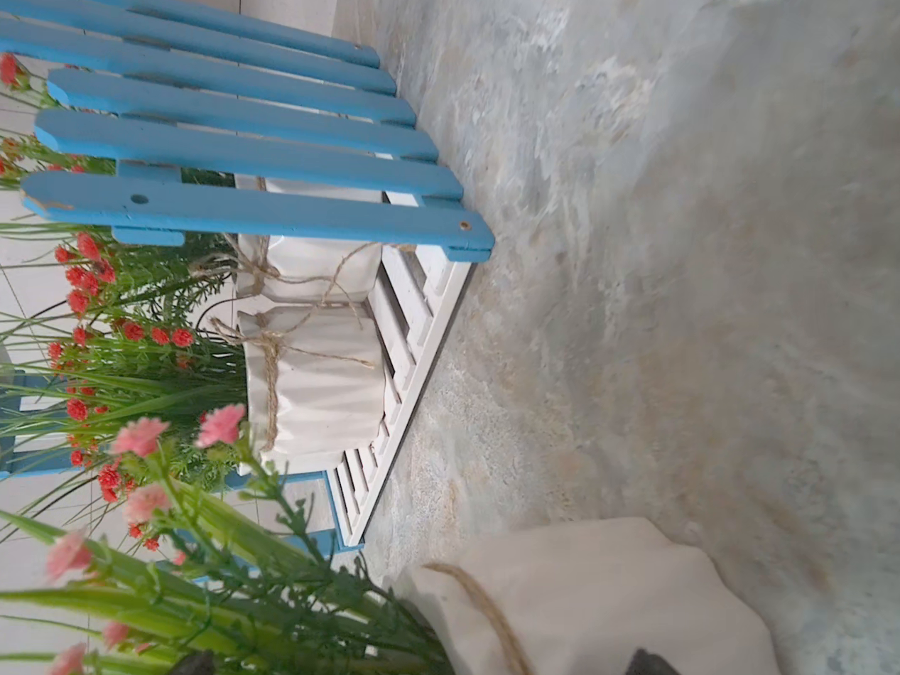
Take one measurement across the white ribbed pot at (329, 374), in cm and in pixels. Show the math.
Actual span ≈ 7.9 cm
Edges: (248, 388), (383, 374)
Apparent span = √((383 - 248)² + (388 - 374)²) = 136 px
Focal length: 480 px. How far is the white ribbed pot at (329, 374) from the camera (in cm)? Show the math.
Distance from the camera = focal length · actual span / apparent span = 480 · 7.9 / 136 = 27.9 cm
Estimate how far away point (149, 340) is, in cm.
24.5
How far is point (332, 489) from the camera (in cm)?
45.1
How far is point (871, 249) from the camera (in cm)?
9.7
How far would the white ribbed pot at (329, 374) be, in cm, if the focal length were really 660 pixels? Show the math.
Distance from the camera = focal length · actual span / apparent span = 660 · 7.9 / 136 = 38.3 cm
